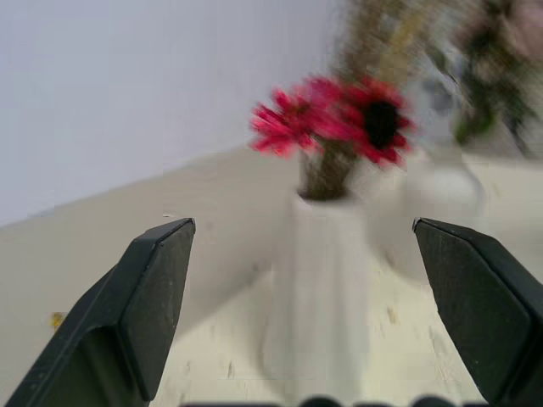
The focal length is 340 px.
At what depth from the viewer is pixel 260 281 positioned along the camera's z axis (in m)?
0.357

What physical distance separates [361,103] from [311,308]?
0.120m

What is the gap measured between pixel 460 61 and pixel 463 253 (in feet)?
0.906

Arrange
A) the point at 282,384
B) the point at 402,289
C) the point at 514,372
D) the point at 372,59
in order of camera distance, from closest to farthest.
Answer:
the point at 514,372
the point at 372,59
the point at 282,384
the point at 402,289

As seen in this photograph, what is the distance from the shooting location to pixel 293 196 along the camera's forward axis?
0.639 ft

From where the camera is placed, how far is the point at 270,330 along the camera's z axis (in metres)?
0.239

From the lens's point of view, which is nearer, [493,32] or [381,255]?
[493,32]

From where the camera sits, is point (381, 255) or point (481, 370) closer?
point (481, 370)

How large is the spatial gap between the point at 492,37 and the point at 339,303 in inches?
9.53

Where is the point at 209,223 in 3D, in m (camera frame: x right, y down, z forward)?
(-0.088, 0.026, 0.480)

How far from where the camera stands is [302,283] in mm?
198

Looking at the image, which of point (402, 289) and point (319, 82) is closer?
point (319, 82)

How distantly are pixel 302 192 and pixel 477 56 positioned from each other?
0.683ft

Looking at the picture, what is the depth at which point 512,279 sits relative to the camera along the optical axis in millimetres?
65

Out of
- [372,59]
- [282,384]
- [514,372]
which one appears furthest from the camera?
[282,384]

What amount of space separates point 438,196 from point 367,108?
0.186 meters

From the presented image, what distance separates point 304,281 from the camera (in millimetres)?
197

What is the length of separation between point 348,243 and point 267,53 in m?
0.759

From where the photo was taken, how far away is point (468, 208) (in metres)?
0.311

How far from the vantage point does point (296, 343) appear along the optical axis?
0.712 ft

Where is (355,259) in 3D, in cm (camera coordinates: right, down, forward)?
(5.1, 3.3, 20.3)

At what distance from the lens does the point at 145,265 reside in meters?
0.071

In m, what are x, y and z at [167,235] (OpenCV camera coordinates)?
(-0.026, 0.008, 0.084)
